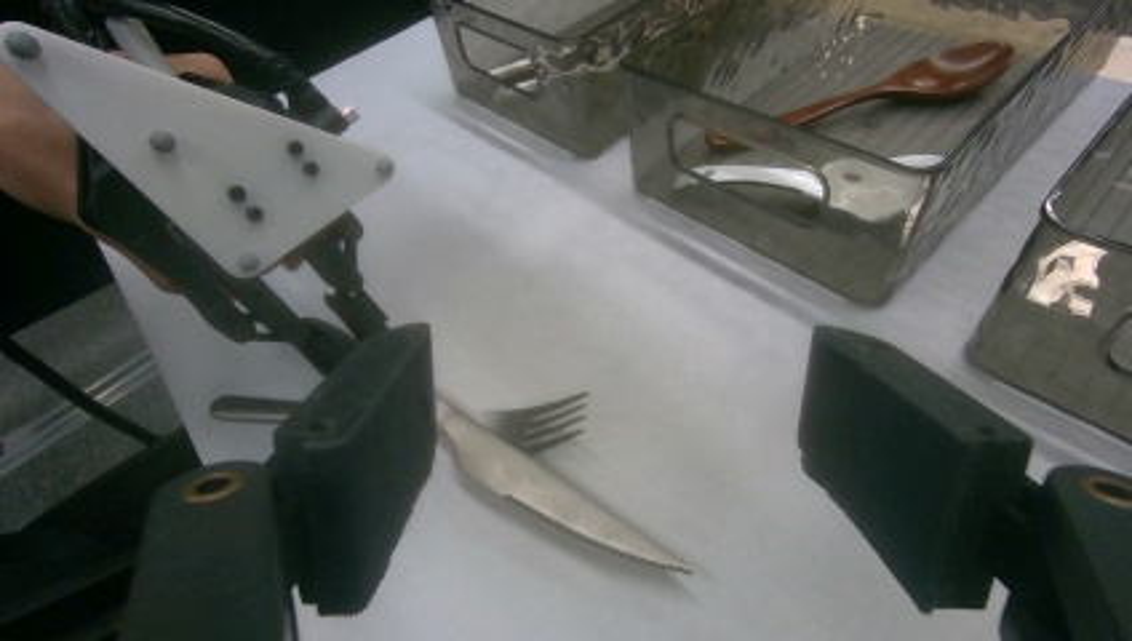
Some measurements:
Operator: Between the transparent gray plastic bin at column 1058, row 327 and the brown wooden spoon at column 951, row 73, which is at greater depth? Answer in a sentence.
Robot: From the camera's viewpoint, the farther of the transparent gray plastic bin at column 1058, row 327 and the brown wooden spoon at column 951, row 73 is the brown wooden spoon.
